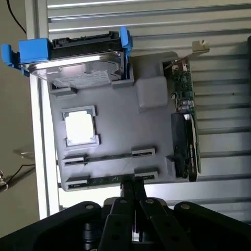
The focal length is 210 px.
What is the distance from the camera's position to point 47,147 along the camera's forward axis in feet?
1.13

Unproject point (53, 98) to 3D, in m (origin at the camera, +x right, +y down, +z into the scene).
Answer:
(-0.119, -0.044, 0.334)

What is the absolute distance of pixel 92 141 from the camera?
325mm

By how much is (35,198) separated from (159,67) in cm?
115.5

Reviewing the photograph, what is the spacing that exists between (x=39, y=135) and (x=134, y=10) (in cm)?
26.2

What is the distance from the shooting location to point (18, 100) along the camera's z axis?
116.2cm

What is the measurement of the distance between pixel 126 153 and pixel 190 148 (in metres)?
0.11

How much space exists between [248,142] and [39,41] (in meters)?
0.34

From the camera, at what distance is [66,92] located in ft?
1.02

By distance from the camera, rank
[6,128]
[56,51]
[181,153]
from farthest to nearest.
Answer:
[6,128] → [181,153] → [56,51]

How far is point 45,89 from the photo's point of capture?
34.4 cm

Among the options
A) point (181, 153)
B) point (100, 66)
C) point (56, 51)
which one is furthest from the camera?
point (181, 153)

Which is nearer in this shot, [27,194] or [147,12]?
[147,12]

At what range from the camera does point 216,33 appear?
34.0 centimetres

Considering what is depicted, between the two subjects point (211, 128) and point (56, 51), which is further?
point (211, 128)

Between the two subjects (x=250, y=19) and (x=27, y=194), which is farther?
(x=27, y=194)

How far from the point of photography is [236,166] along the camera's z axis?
1.135 feet

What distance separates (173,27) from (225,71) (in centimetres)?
11.2

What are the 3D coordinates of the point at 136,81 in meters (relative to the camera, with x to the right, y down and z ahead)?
(0.017, -0.072, 0.333)

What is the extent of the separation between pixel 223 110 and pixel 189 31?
141 millimetres

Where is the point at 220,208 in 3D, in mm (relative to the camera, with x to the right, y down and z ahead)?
(160, 139, 348)

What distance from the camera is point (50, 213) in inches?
13.68

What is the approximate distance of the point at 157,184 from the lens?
34.6cm
